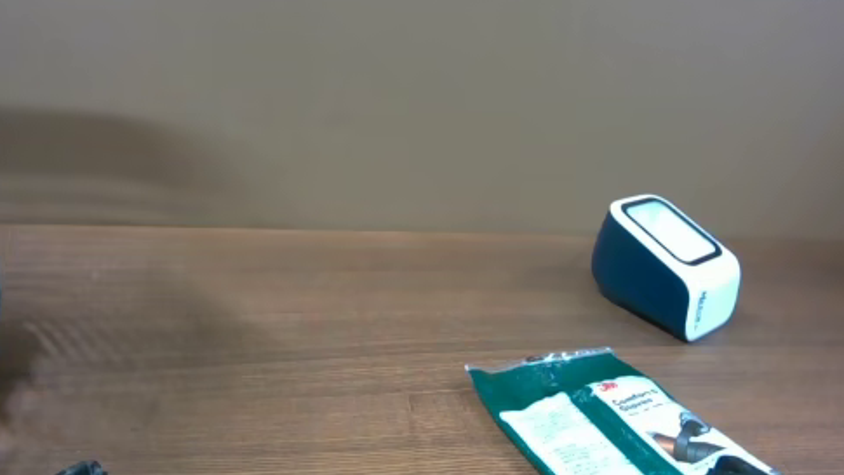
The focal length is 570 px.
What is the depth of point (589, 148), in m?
0.631
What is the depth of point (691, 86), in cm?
61.0
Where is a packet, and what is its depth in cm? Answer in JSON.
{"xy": [616, 456], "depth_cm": 33.7}
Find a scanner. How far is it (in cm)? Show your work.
Position in the image: (667, 263)
Edge pixels: (600, 229), (736, 305)
Apparent size = sqrt((736 - 600)^2 + (305 - 229)^2) = 156 px
Real size ≈ 13.6 cm
Depth = focal length * real size / apparent size = 570 * 13.6 / 156 = 49.7 cm
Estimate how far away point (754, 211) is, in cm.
70.3
